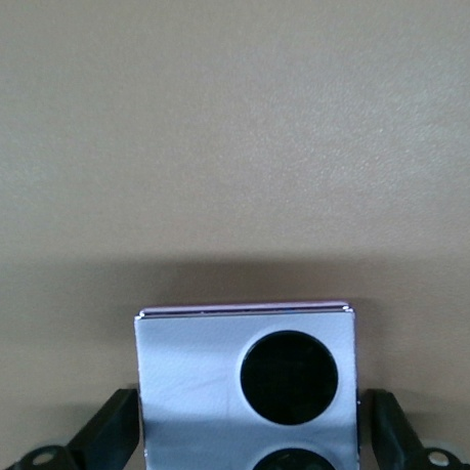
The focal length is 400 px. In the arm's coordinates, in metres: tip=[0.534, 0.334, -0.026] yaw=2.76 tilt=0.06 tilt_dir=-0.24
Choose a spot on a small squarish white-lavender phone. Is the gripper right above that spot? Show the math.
Small squarish white-lavender phone: at (248, 394)
Where the gripper would land: (256, 400)
Error right in the picture: about 0.001 m
Error up in the picture: about 0.018 m
Picture right, in the arm's axes = (cos(yaw), sin(yaw)) = (cos(2.76), sin(2.76)) = (-0.928, 0.372)
Picture up, in the arm's axes = (-sin(yaw), cos(yaw)) = (-0.372, -0.928)
Move = error right * picture right + error up * picture up = 0.001 * (-0.928, 0.372) + 0.018 * (-0.372, -0.928) = (-0.008, -0.016) m
Goal = tip + move = (0.534, 0.334) + (-0.008, -0.016) = (0.526, 0.318) m
Distance to move = sqrt((-0.008)^2 + (-0.016)^2) = 0.018 m
Lined up (within 0.02 m)? 0.018 < 0.02, so yes
